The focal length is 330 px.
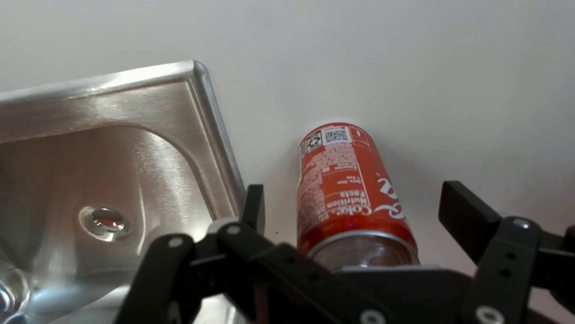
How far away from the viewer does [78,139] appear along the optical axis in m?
0.310

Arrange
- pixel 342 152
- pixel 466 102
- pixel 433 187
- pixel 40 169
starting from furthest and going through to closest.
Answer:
pixel 40 169, pixel 433 187, pixel 466 102, pixel 342 152

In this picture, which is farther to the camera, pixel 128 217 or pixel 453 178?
pixel 128 217

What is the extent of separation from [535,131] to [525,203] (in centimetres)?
6.1

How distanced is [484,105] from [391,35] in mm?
76

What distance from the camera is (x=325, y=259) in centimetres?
13.6

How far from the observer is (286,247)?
0.099 meters

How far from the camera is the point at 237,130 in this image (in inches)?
8.90

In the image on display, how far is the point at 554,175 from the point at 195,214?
0.320 meters

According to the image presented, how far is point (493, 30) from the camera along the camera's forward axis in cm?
18.9

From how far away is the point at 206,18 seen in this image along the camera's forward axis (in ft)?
0.638

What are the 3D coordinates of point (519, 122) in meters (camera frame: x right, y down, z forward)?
(0.149, -0.027, 0.214)

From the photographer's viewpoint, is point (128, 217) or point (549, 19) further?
point (128, 217)

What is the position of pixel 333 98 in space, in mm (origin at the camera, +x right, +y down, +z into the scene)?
(28, -41, 212)

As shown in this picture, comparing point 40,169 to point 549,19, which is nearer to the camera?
point 549,19

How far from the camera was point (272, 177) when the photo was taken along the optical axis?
0.246m

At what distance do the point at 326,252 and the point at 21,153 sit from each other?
0.347 meters

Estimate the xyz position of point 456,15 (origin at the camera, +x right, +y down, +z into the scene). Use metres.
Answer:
(0.094, -0.084, 0.187)

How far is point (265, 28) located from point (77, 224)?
344mm

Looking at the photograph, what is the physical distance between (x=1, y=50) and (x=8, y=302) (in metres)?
0.411

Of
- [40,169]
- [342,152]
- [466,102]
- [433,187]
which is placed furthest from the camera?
[40,169]

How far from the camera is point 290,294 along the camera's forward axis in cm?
8.3

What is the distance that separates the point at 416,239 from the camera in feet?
0.898
